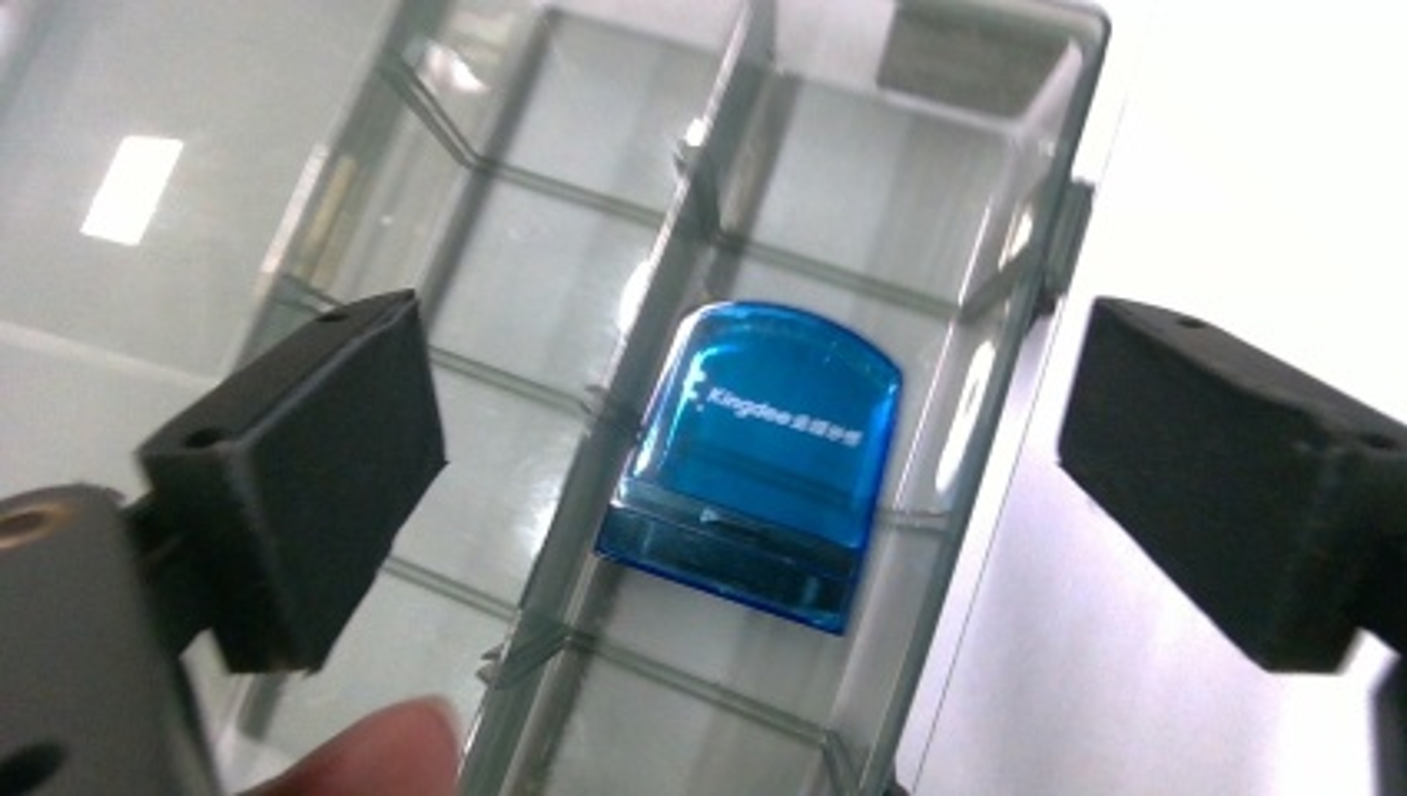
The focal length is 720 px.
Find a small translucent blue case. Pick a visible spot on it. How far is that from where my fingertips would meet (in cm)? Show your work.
Where the fingertips would meet: pixel (735, 367), depth ≈ 10.8 cm
Small translucent blue case: pixel (758, 456), depth ≈ 14.2 cm
Ahead = object depth - fingertip depth = 14.2 - 10.8 = 3.4 cm
Right of the fingertips ≈ 0.6 cm
Down from the fingertips ≈ 1.6 cm
Total distance = sqrt(ahead^2 + right^2 + down^2) = sqrt(3.4^2 + 0.6^2 + 1.6^2) = 3.8 cm
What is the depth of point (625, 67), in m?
0.181
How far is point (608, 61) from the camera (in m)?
0.182
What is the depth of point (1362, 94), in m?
0.167
